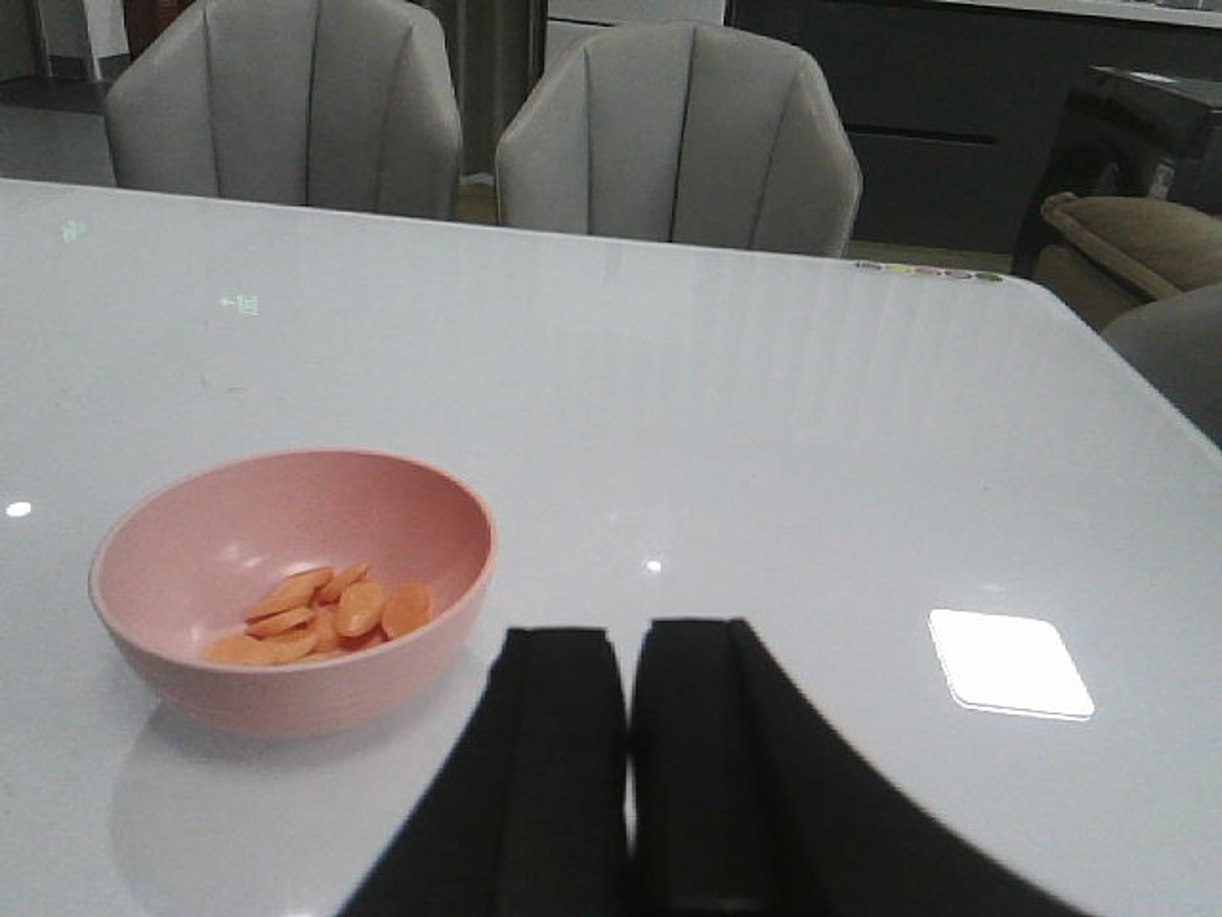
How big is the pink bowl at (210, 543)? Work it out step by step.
Real size ≈ 12.7 cm
Opposite edges: (114, 639), (496, 543)
Apparent size = √((496 − 114)² + (639 − 543)²) = 394 px
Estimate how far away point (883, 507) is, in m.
0.51
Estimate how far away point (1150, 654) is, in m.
0.42
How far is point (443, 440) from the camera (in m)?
0.53
